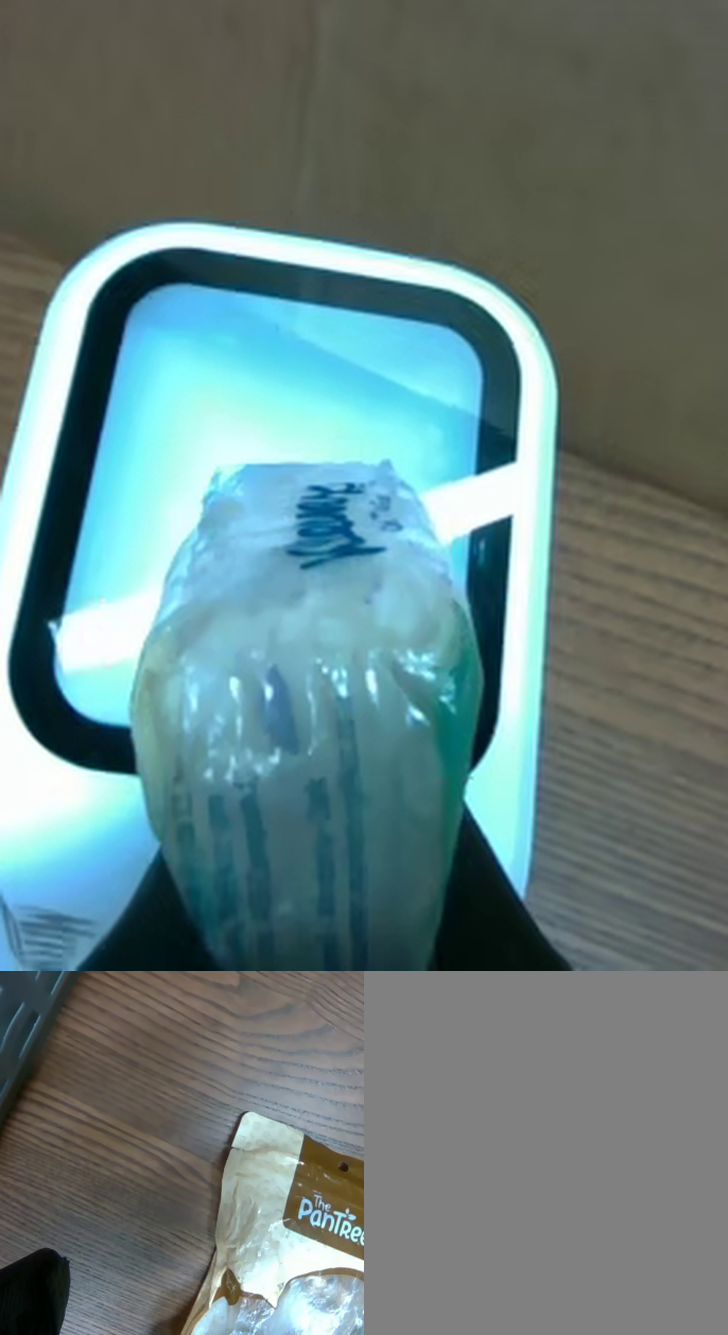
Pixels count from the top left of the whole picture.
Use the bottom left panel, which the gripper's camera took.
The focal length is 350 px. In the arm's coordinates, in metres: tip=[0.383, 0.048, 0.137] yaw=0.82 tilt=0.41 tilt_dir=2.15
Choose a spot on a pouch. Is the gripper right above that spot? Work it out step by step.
Pouch: at (333, 1211)
Spot straight below the gripper: (204, 1185)
Error right in the picture ≈ 0.082 m
Error up in the picture ≈ -0.013 m
Picture right, in the arm's axes = (cos(yaw), sin(yaw)) = (cos(0.82), sin(0.82)) = (0.682, 0.731)
Picture up, in the arm's axes = (-sin(yaw), cos(yaw)) = (-0.731, 0.682)
Move = error right × picture right + error up × picture up = 0.082 × (0.682, 0.731) + (-0.013) × (-0.731, 0.682) = (0.065, 0.051) m
Target = tip + move = (0.383, 0.048) + (0.065, 0.051) = (0.448, 0.099) m
Length of the move = √(0.065² + 0.051²) = 0.083 m
Lined up (within 0.02 m)? 0.083 ≥ 0.02, so no
